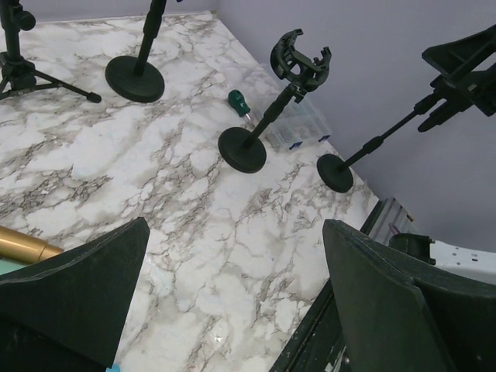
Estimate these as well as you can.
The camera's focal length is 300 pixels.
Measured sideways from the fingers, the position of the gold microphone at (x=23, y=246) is 9.9 inches left.
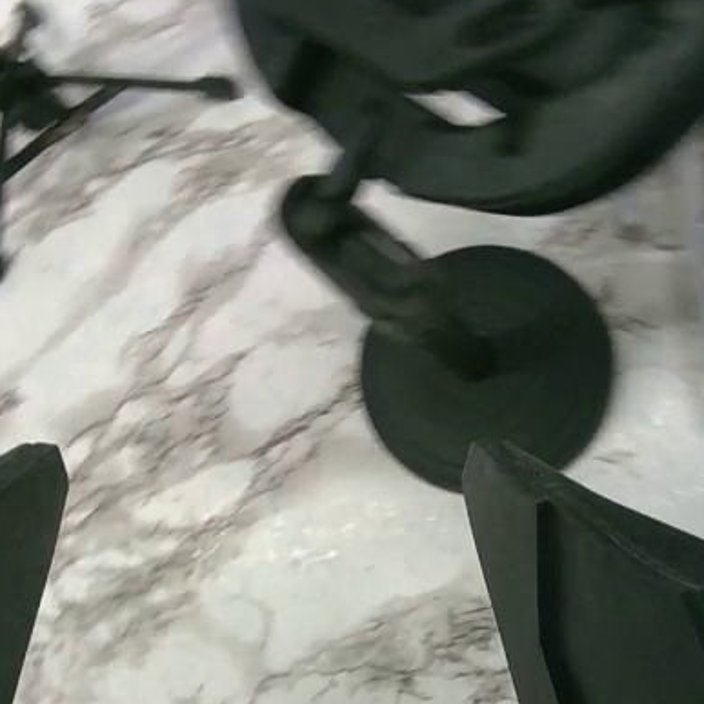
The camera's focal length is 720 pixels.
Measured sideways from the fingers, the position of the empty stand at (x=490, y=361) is 3.5 inches right.
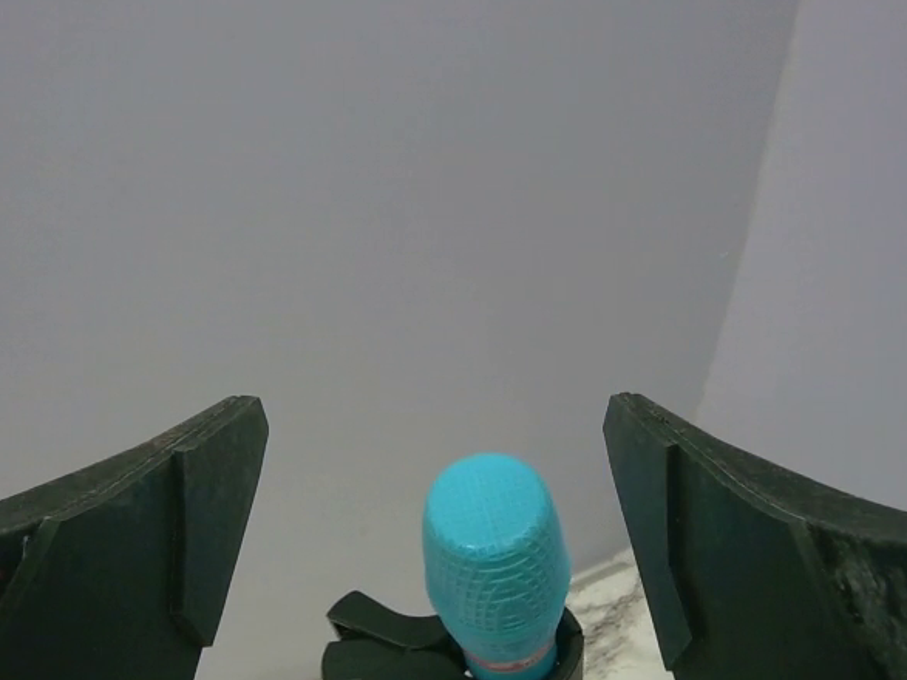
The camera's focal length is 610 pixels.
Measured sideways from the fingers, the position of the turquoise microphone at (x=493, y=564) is 0.6 inches right.
